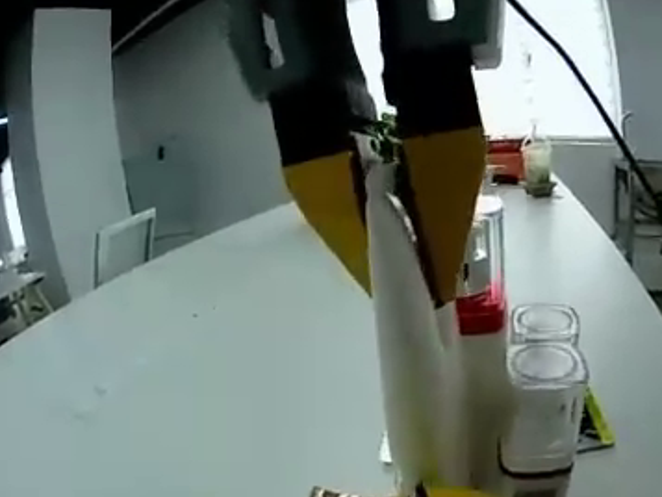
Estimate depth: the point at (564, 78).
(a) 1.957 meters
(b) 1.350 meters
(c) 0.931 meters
a
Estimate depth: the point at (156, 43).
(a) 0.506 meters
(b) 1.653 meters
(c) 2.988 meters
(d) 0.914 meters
c
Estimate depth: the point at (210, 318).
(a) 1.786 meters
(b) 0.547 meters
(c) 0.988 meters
b
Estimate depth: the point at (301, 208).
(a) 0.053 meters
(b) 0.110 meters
b
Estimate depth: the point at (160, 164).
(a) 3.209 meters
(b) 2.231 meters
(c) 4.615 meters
a
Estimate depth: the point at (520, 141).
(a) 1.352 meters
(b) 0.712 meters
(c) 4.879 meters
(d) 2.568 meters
a
